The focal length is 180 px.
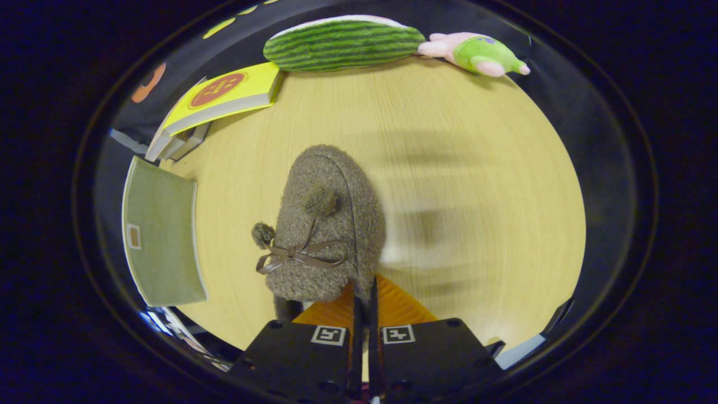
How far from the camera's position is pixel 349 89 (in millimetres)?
235

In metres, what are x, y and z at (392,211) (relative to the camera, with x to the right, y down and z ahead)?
(0.026, 0.003, 0.176)

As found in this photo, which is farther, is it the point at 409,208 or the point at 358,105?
the point at 358,105

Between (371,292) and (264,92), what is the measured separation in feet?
1.151

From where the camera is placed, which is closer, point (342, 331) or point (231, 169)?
point (342, 331)

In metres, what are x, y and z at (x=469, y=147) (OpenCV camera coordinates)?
(0.122, -0.084, 0.181)

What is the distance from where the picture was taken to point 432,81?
0.219 meters

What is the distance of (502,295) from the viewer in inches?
5.36

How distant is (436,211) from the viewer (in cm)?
16.9

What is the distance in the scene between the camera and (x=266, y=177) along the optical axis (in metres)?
0.211

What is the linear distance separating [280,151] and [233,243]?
0.157 m

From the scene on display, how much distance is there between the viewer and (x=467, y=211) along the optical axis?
16.4cm

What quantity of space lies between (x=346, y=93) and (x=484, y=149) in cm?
22.0

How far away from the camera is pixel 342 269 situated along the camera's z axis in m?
0.117

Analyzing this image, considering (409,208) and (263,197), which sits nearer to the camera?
(409,208)

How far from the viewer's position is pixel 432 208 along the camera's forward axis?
171 mm

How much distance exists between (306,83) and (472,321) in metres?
0.494
